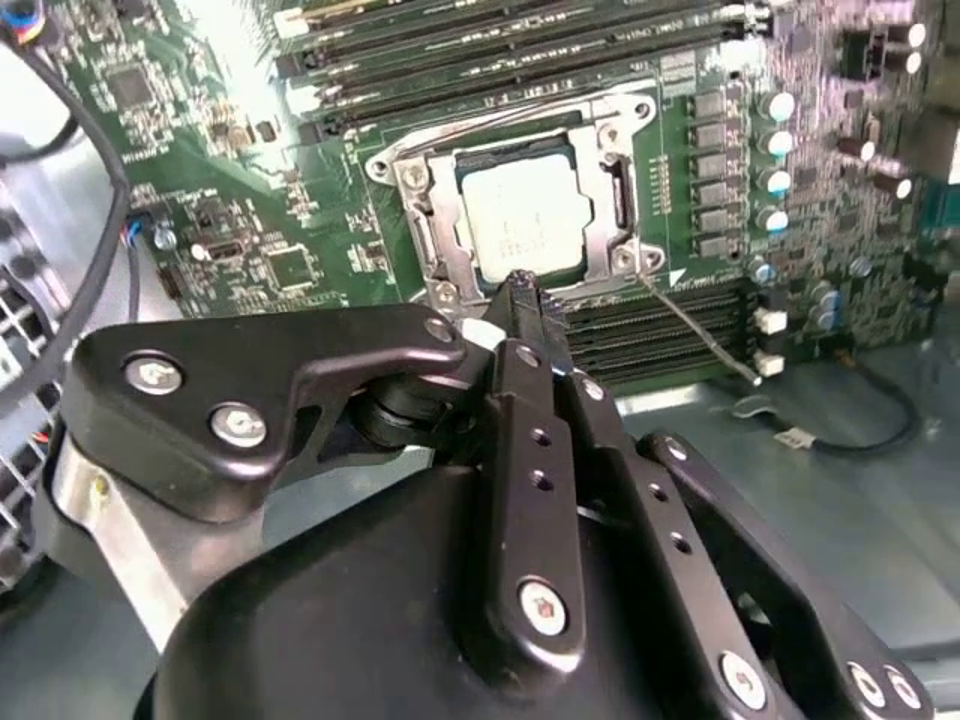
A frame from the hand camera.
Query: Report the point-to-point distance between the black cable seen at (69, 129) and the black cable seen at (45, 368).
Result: 9.0 cm
